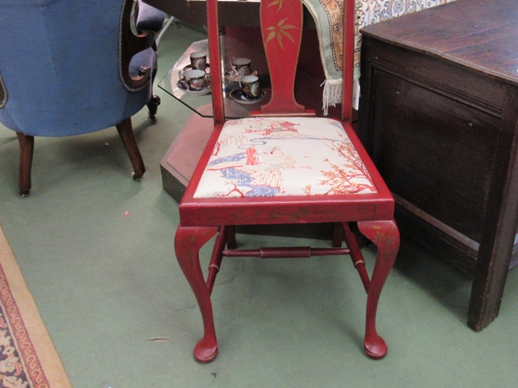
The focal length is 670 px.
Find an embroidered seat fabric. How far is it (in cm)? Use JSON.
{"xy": [283, 160], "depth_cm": 181.6}
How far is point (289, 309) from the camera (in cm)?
208.1
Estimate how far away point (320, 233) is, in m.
2.372
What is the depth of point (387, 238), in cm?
174.7
